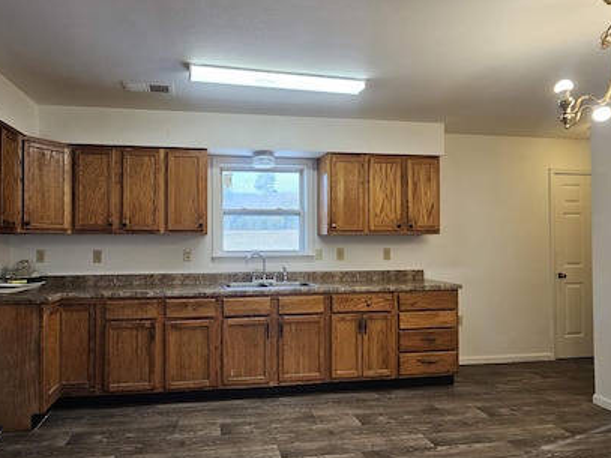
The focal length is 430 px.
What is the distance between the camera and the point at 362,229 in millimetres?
4074

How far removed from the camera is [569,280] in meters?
5.03

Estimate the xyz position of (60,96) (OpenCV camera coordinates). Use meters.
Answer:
(-1.95, -1.05, 3.18)

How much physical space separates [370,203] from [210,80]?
1.95 metres

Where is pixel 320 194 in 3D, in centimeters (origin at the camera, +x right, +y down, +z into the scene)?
(12, -34, 421)

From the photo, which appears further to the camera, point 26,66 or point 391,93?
point 391,93

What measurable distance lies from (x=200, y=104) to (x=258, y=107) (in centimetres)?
49

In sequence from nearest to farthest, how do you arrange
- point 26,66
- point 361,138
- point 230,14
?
1. point 230,14
2. point 26,66
3. point 361,138

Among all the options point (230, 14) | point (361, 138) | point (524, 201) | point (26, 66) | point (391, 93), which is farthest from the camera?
point (524, 201)

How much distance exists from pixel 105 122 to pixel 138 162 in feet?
1.45

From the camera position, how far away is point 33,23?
82.7 inches

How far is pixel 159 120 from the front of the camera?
3595 millimetres

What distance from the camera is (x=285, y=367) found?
3533mm

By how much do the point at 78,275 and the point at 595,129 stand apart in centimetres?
445

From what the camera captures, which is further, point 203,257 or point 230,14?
point 203,257

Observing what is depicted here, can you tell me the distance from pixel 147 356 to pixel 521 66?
11.0ft

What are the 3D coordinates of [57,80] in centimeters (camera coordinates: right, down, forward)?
(-177, -106, 285)

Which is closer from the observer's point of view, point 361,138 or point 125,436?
point 125,436

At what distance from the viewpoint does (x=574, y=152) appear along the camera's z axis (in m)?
5.09

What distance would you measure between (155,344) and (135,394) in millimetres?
420

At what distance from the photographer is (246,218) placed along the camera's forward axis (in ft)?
13.5

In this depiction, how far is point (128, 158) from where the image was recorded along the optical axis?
11.4ft

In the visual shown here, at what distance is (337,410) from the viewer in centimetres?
327
